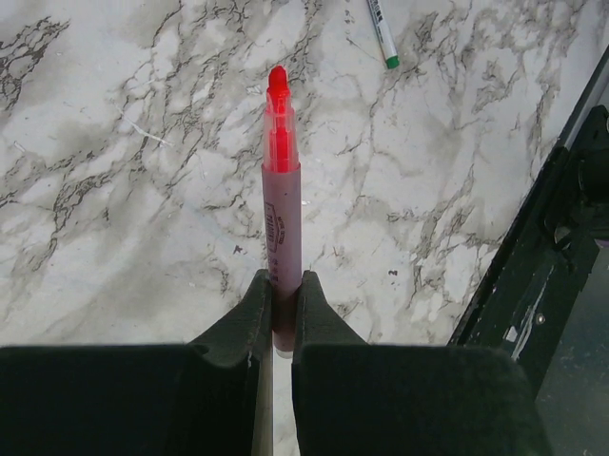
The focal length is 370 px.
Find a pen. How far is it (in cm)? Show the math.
Pixel: (280, 161)
Edge pixels: (264, 210), (300, 209)
Size in the image = √((300 - 264)² + (210 - 209)²) = 36 px
Real size ≈ 1.0 cm
Distance from the camera = focal length · real size / size in the image = 370 · 1.0 / 36 = 10.3 cm
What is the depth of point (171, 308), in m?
0.240
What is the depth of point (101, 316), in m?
0.221
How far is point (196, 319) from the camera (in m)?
0.246
